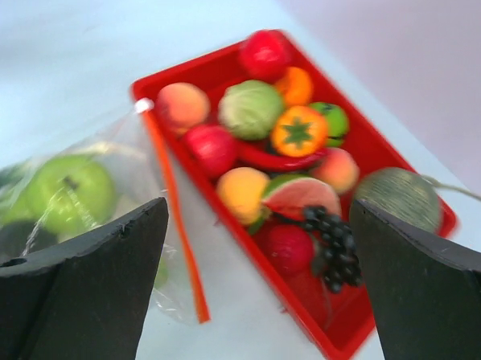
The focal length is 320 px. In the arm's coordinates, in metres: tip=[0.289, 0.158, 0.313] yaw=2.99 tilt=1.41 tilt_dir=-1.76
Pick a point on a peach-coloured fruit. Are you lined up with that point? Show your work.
Peach-coloured fruit: at (339, 170)
Going straight down, the gripper lands at: (200, 294)
Error right in the image ≈ 0.172 m
Error up in the image ≈ 0.161 m
Image right, in the arm's axes = (cos(yaw), sin(yaw)) = (cos(2.99), sin(2.99)) = (-0.989, 0.151)
Image up, in the arm's axes = (-sin(yaw), cos(yaw)) = (-0.151, -0.989)
Move = error right * image right + error up * image up = 0.172 * (-0.989, 0.151) + 0.161 * (-0.151, -0.989) = (-0.194, -0.133) m
Goal = tip + move = (0.289, 0.158) + (-0.194, -0.133) = (0.095, 0.025) m
Length of the move = sqrt((-0.194)^2 + (-0.133)^2) = 0.235 m
Lined up (within 0.02 m)? 0.235 >= 0.02, so no
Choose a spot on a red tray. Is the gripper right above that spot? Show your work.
Red tray: at (339, 324)
Going straight down, the gripper lands at: (200, 294)
Error right in the image ≈ 0.174 m
Error up in the image ≈ -0.034 m
Image right, in the arm's axes = (cos(yaw), sin(yaw)) = (cos(2.99), sin(2.99)) = (-0.989, 0.151)
Image up, in the arm's axes = (-sin(yaw), cos(yaw)) = (-0.151, -0.989)
Move = error right * image right + error up * image up = 0.174 * (-0.989, 0.151) + (-0.034) * (-0.151, -0.989) = (-0.167, 0.060) m
Goal = tip + move = (0.289, 0.158) + (-0.167, 0.060) = (0.122, 0.218) m
Length of the move = sqrt((-0.167)^2 + 0.060^2) = 0.177 m
Lined up (within 0.02 m)? 0.177 >= 0.02, so no
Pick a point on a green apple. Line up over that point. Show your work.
Green apple: at (336, 118)
Going straight down, the gripper lands at: (200, 294)
Error right in the image ≈ 0.174 m
Error up in the image ≈ 0.246 m
Image right, in the arm's axes = (cos(yaw), sin(yaw)) = (cos(2.99), sin(2.99)) = (-0.989, 0.151)
Image up, in the arm's axes = (-sin(yaw), cos(yaw)) = (-0.151, -0.989)
Move = error right * image right + error up * image up = 0.174 * (-0.989, 0.151) + 0.246 * (-0.151, -0.989) = (-0.209, -0.217) m
Goal = tip + move = (0.289, 0.158) + (-0.209, -0.217) = (0.080, -0.059) m
Length of the move = sqrt((-0.209)^2 + (-0.217)^2) = 0.301 m
Lined up already (within 0.02 m)? 0.301 >= 0.02, so no
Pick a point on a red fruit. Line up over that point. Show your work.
Red fruit: at (211, 145)
Going straight down, the gripper lands at: (200, 294)
Error right in the image ≈ -0.009 m (measured in the arm's xy plane; from this camera angle, the point appears right of the landing spot)
Error up in the image ≈ 0.175 m
Image right, in the arm's axes = (cos(yaw), sin(yaw)) = (cos(2.99), sin(2.99)) = (-0.989, 0.151)
Image up, in the arm's axes = (-sin(yaw), cos(yaw)) = (-0.151, -0.989)
Move = error right * image right + error up * image up = -0.009 * (-0.989, 0.151) + 0.175 * (-0.151, -0.989) = (-0.018, -0.174) m
Goal = tip + move = (0.289, 0.158) + (-0.018, -0.174) = (0.271, -0.016) m
Length of the move = sqrt((-0.018)^2 + (-0.174)^2) = 0.175 m
Lined up already (within 0.02 m)? 0.175 >= 0.02, so no
